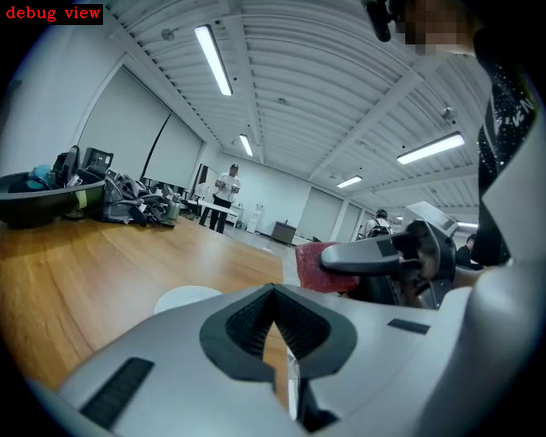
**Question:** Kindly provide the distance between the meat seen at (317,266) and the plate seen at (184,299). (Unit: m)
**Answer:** 0.25 metres

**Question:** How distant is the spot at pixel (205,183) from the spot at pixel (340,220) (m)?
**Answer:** 4.98 metres

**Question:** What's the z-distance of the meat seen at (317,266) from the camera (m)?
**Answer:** 0.12 metres

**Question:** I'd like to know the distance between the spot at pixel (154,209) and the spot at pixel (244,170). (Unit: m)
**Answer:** 4.67 metres

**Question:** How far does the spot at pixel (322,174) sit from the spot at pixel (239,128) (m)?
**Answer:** 3.01 metres

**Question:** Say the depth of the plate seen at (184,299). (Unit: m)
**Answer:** 0.20 metres

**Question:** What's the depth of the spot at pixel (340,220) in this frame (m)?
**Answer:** 4.51 metres

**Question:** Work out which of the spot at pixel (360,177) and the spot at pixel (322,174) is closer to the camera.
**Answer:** the spot at pixel (360,177)

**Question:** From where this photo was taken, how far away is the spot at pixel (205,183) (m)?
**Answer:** 3.84 metres

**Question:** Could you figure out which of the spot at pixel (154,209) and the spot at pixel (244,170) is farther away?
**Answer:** the spot at pixel (244,170)

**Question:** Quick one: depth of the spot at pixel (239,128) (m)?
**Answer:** 3.08 metres

